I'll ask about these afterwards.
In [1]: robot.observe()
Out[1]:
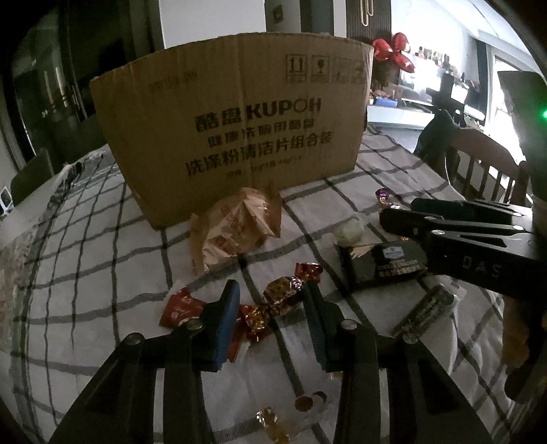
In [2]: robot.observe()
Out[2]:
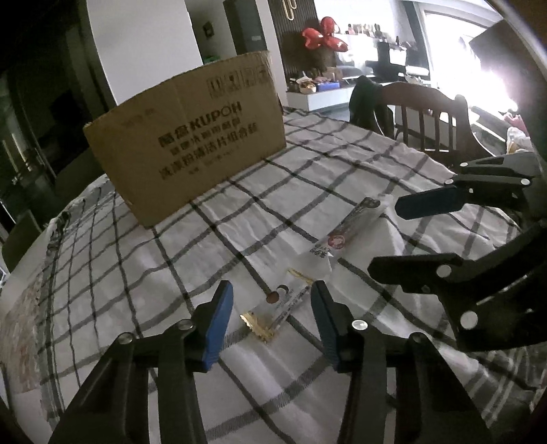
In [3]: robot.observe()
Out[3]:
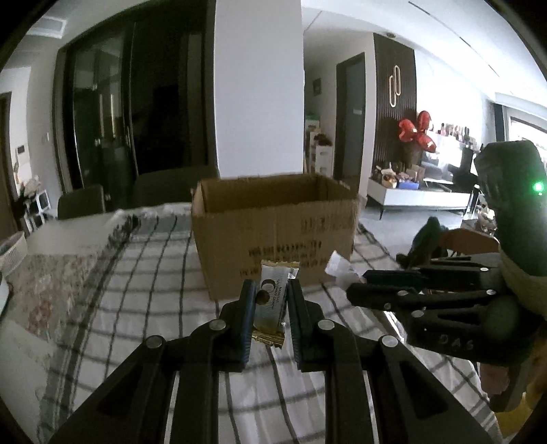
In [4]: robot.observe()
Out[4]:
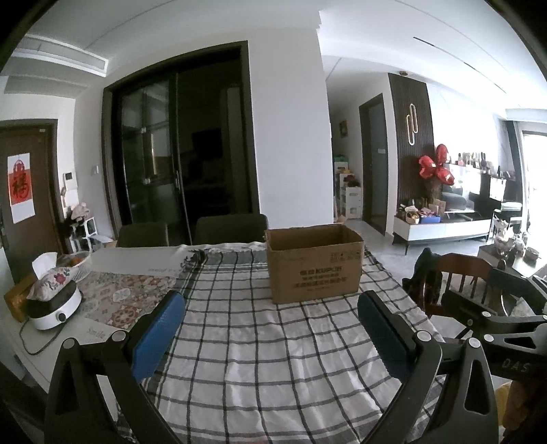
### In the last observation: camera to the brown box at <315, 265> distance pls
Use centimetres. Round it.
46 cm

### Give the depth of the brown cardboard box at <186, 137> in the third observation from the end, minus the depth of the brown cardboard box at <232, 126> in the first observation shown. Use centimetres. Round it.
6 cm

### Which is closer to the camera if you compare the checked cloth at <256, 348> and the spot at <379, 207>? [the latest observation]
the checked cloth at <256, 348>

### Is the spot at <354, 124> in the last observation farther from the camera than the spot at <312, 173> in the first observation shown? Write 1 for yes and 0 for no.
1

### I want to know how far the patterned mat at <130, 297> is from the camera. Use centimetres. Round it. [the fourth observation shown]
53 cm

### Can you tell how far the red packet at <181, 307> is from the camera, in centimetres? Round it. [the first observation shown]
11 cm

